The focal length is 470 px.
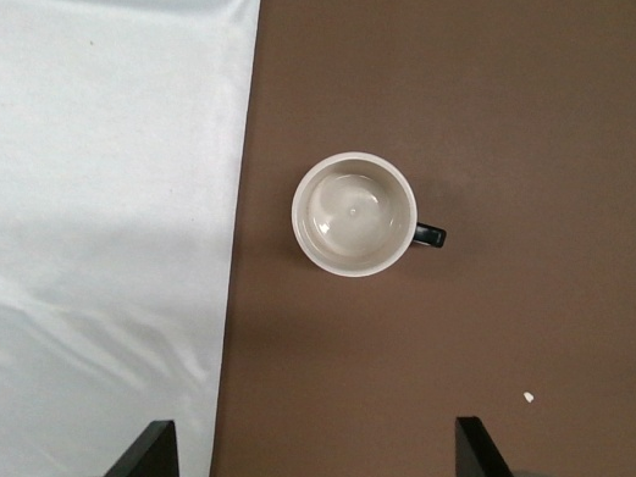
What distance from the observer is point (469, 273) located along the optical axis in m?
0.442

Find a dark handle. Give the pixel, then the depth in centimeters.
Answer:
(430, 236), 37.6 centimeters

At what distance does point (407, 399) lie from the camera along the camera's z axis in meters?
0.455

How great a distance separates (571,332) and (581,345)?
0.056 feet

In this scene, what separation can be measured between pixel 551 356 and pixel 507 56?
28.8 centimetres

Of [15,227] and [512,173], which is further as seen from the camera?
[15,227]

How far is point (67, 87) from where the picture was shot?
1.482 feet

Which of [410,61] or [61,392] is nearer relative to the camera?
[410,61]

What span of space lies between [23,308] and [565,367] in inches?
20.89

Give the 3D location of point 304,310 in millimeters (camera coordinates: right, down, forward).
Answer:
(-12, 70, 456)

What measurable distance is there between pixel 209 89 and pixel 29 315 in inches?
10.96

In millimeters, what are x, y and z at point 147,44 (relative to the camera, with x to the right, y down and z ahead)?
(-155, -176, 444)

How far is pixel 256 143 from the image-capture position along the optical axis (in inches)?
17.57

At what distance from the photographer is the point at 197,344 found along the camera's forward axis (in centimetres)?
46.1

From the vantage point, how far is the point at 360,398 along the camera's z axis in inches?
18.04

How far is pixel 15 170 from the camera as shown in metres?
0.461

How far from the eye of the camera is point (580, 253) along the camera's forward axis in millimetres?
433
